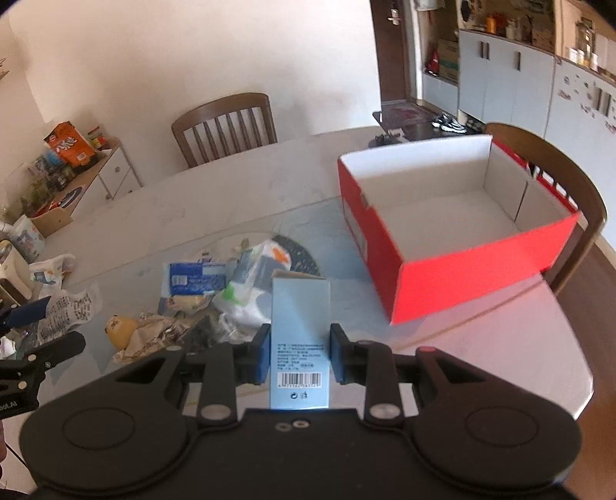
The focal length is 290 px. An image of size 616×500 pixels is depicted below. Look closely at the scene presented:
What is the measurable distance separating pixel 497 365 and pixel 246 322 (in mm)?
298

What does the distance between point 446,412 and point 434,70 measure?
3092 millimetres

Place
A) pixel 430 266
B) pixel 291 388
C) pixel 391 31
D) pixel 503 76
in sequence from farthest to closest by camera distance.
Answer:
pixel 391 31 > pixel 503 76 > pixel 430 266 > pixel 291 388

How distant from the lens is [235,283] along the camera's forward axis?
1.061 ft

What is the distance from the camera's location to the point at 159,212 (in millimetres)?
573

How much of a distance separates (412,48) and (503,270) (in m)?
3.063

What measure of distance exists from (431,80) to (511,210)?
273.5 centimetres

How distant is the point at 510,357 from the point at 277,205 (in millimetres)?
434

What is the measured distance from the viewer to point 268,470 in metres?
0.041

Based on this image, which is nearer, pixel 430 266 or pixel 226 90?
pixel 430 266

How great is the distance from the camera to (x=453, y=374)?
0.072 metres

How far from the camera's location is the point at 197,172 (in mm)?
666

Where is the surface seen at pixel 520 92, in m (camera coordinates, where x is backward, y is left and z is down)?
(-1.287, -1.527, -1.193)

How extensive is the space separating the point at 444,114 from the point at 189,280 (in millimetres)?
2757

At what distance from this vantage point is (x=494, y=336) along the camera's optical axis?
0.273m

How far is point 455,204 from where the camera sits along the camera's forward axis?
1.397 feet

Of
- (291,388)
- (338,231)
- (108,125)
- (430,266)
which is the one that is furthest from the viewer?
(108,125)

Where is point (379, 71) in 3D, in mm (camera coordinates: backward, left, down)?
(-2448, -817, -2019)

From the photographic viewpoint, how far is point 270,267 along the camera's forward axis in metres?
0.349

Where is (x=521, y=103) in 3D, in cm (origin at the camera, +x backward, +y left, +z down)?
(-132.6, -154.4, -112.4)

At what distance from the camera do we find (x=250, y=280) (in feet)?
1.083

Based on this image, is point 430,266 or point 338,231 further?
point 338,231

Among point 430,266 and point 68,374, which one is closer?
point 430,266
